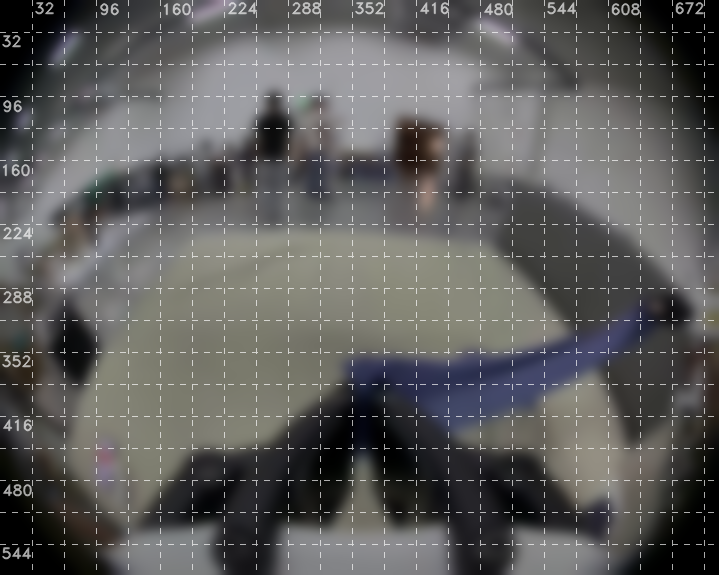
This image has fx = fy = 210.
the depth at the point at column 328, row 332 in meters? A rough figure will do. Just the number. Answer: 0.6
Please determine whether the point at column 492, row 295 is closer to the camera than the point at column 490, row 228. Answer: Yes
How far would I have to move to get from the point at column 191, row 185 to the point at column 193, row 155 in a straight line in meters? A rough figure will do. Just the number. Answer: 1.8
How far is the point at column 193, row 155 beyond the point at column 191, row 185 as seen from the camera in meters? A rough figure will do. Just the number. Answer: 0.6
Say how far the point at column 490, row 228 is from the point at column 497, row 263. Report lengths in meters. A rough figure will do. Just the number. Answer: 3.0
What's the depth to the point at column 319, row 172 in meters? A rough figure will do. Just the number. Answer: 3.1
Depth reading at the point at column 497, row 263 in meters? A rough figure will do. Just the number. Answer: 1.1
